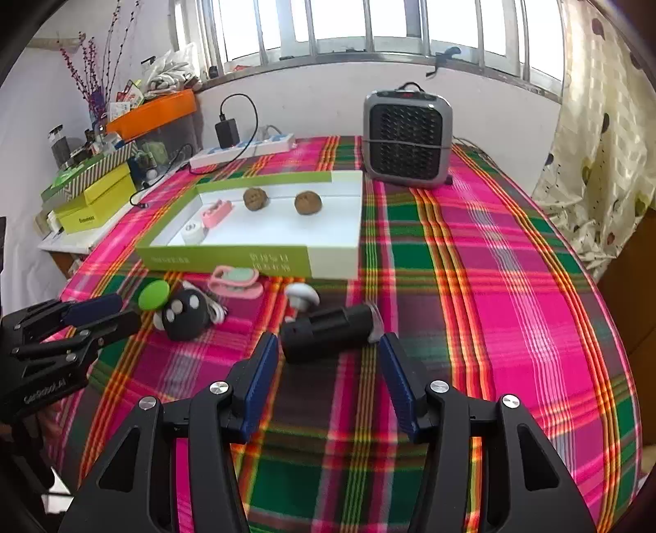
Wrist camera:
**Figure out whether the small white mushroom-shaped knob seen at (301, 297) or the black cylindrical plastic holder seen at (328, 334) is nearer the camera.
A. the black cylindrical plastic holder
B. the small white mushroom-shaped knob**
A

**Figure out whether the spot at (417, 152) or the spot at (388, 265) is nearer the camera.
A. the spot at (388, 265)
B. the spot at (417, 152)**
A

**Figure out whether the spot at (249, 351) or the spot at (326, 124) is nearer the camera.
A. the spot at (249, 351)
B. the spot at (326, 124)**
A

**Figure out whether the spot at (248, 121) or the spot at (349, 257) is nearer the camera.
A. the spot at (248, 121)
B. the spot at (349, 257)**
B

